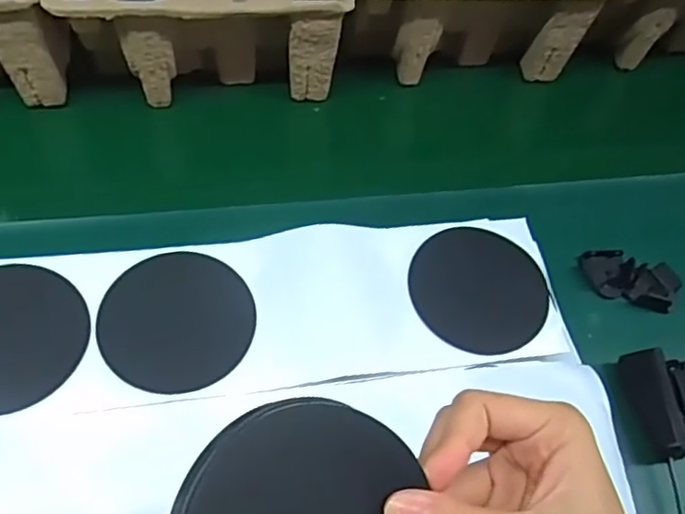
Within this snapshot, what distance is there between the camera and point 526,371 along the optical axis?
400 millimetres

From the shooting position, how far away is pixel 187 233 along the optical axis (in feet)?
1.730

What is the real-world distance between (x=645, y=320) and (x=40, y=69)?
1.677 feet

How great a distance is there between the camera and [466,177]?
0.663 m

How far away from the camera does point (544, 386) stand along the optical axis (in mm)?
392

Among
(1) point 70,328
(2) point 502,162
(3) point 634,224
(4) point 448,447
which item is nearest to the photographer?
(4) point 448,447

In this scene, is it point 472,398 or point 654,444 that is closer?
point 472,398

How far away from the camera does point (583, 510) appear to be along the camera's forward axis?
8.95 inches

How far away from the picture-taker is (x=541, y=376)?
0.398 m

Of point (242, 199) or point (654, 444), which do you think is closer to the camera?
point (654, 444)

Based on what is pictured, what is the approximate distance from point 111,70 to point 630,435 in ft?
1.670

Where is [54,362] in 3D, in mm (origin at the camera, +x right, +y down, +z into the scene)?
(-170, 62, 368)

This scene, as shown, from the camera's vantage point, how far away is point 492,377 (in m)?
0.396

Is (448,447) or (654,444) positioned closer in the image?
(448,447)

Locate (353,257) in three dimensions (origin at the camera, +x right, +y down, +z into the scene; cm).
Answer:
(0.7, 0.0, 42.3)

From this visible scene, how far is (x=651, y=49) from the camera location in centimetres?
62.9

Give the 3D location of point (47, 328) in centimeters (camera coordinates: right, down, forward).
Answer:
(-17.8, 4.3, 37.9)

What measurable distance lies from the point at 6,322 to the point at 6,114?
0.248 meters

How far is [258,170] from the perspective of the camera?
618 mm

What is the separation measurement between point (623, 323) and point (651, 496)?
12.3 cm

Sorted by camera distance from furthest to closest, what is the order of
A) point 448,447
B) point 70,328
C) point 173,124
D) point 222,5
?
point 173,124 → point 222,5 → point 70,328 → point 448,447

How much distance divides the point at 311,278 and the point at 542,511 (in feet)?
0.753

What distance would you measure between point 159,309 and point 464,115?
0.391 metres
